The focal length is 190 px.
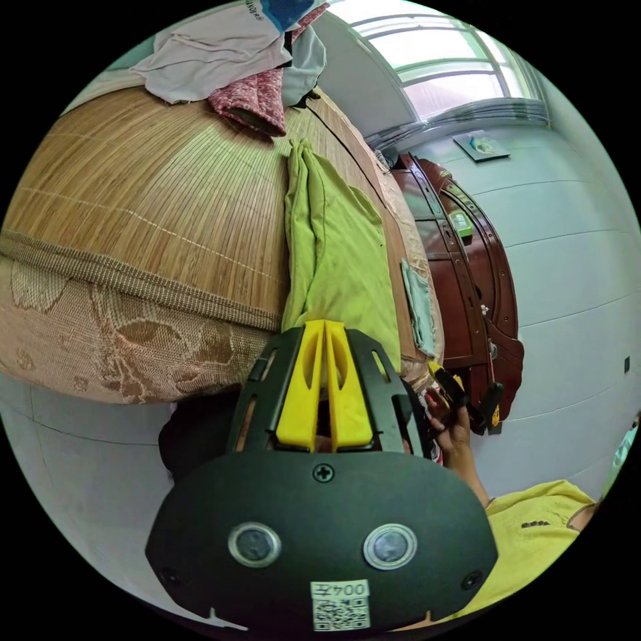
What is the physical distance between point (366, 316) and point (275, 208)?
0.689ft

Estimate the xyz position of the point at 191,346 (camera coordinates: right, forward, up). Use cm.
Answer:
(-9.9, 12.3, -1.5)

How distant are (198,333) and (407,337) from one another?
0.633 m

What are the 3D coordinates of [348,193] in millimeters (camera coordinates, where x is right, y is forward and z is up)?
(62, 376, 311)

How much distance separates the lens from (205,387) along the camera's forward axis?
144 mm

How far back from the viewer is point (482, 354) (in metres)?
0.920

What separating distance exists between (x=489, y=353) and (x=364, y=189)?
1178 mm

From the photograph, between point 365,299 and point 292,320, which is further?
point 365,299

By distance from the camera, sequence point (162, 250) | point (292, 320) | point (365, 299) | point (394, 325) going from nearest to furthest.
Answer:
1. point (162, 250)
2. point (292, 320)
3. point (365, 299)
4. point (394, 325)

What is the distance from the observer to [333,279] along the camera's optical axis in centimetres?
22.4

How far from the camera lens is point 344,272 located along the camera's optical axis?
0.841 ft

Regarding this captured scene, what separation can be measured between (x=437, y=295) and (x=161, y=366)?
4.514 feet

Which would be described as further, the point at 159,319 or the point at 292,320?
the point at 292,320

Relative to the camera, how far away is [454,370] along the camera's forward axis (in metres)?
1.008

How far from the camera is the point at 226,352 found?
5.73 inches

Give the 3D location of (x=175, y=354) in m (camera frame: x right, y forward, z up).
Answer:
(-0.110, 0.115, -0.021)

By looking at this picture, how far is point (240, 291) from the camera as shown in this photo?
0.156 m

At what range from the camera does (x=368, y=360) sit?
0.092 m

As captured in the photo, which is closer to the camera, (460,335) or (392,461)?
(392,461)

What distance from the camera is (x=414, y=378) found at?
2.270 ft

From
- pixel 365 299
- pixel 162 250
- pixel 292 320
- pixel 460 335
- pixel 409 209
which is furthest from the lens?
pixel 409 209

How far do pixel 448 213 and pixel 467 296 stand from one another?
0.900m

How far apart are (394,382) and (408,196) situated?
77.23 inches
